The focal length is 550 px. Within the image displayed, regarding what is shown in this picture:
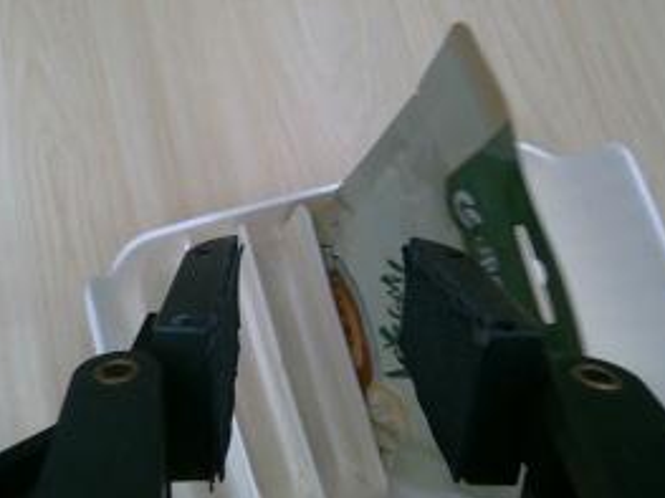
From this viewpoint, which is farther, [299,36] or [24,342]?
[299,36]

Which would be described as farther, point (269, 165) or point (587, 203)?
point (269, 165)

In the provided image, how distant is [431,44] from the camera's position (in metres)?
0.348

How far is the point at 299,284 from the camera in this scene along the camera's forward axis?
29.7 cm

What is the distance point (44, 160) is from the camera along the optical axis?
0.275 metres

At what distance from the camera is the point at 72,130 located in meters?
0.281

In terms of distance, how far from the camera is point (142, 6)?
0.303 m

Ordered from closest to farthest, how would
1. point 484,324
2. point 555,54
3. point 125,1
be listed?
point 484,324 < point 125,1 < point 555,54

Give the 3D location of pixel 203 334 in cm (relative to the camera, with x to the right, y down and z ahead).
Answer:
(-1.7, 1.1, 7.1)

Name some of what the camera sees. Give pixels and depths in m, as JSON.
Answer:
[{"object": "tray wall", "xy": [643, 266], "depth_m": 0.262}]

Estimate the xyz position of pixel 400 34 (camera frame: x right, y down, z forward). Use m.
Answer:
(0.041, -0.133, 0.343)

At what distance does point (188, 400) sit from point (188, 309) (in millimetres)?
12

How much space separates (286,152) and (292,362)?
4.58 inches

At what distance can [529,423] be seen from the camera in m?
0.077

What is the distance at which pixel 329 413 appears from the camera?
0.949ft

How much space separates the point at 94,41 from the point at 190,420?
0.930 feet

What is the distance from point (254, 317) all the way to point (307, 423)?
6.1 cm

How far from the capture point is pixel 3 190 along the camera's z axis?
0.875 feet
